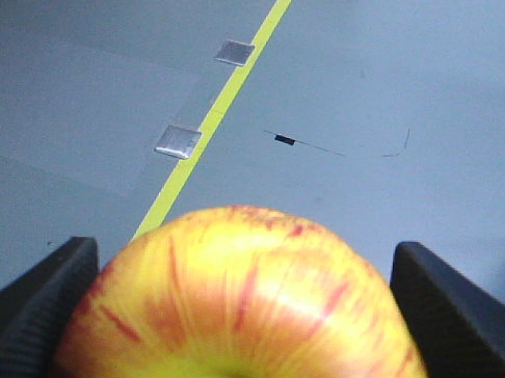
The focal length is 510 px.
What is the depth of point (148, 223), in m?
1.436
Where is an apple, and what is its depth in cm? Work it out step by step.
Pixel: (234, 309)
Endpoints: (75, 309), (397, 309)
Apparent size = 397 - 75 = 322 px
True size ≈ 6.4 cm
Depth = focal length * true size / apparent size = 510 * 6.4 / 322 = 10.1 cm
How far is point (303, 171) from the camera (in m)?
1.504
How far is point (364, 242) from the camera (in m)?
1.352
